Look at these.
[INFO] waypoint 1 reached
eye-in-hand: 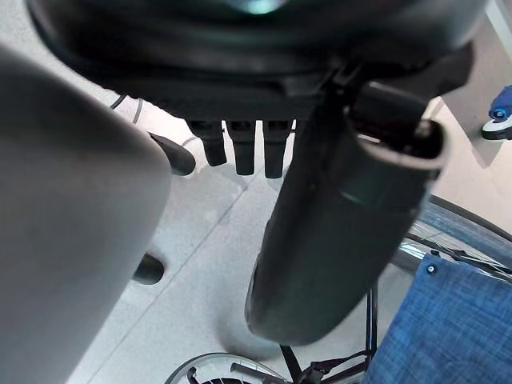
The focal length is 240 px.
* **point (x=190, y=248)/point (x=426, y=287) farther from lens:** point (x=190, y=248)
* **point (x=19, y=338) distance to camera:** 4.8 inches
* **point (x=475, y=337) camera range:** 10.8 inches
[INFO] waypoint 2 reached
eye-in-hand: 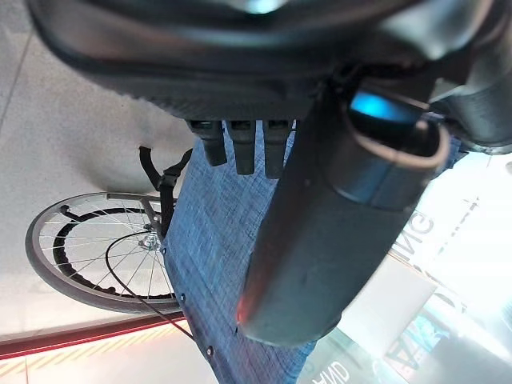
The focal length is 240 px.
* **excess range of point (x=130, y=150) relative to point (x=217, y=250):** 14.7 inches
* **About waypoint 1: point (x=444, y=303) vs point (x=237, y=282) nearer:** point (x=444, y=303)
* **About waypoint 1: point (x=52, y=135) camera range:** 4.6 inches
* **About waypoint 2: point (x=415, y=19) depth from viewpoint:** 1.6 inches
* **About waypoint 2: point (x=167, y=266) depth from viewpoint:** 20.2 inches
